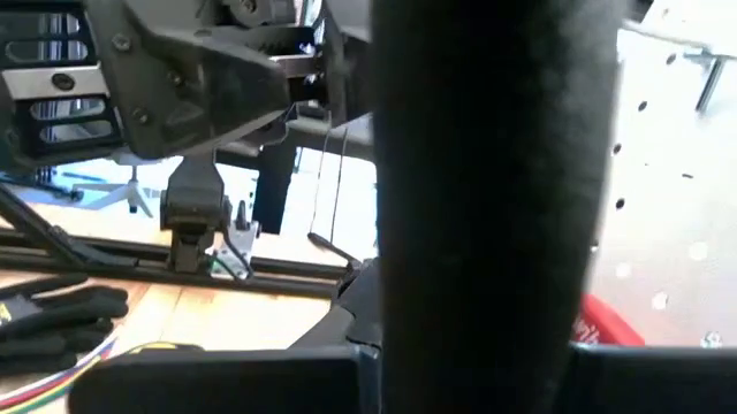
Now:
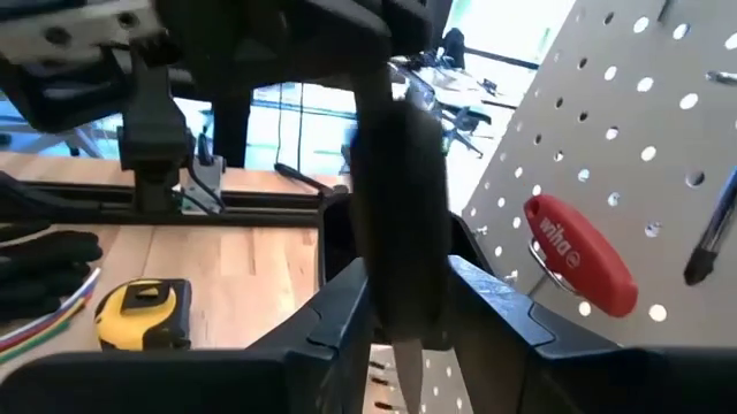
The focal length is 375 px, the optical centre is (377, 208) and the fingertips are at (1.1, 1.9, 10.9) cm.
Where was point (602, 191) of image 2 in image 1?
[646, 289]
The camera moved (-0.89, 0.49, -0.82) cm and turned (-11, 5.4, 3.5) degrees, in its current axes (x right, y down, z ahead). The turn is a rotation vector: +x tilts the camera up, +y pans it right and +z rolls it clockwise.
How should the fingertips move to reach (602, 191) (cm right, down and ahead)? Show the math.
Same point in image 1: (646, 289)
Lens distortion: small
Without the rotation = (646, 289) rotated by (11, -5.4, -3.5) degrees = (594, 199)
Disparity in x = 594 - 602 = -8 px, too small to triangulate
Estimated depth ≈ 18.3 cm
Right of the camera = (x - centre x) × depth / focal length = (602 - 377) × 18.3 / 375 = 11.0 cm
Down from the camera = (y - centre y) × depth / focal length = (191 - 208) × 18.3 / 375 = -0.8 cm
From the fingertips = (right, down, depth) - fingertips = (11.0, -0.8, 18.3) - (1.1, 1.9, 10.9) = (9.9, -2.7, 7.4) cm
Is that point where the fingertips would close? no
